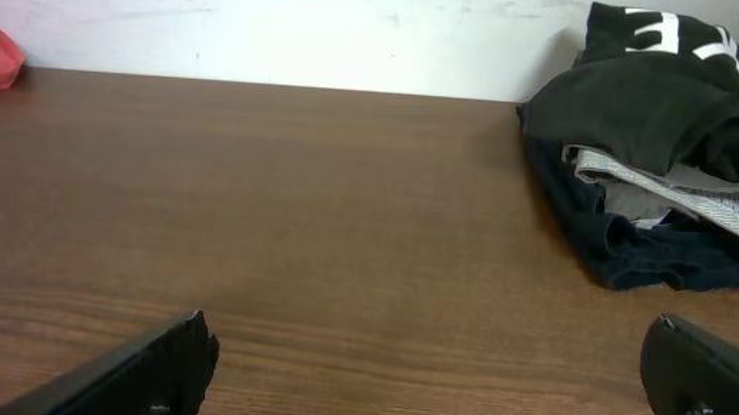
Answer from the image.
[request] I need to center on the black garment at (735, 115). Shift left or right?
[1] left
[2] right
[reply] 2
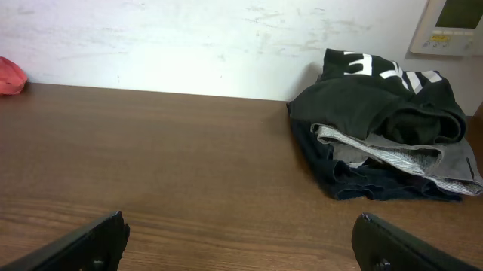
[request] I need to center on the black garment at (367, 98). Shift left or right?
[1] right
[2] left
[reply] 1
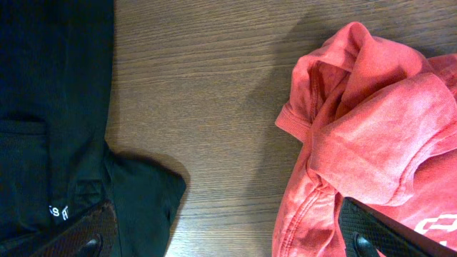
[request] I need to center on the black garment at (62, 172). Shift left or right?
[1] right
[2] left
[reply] 2
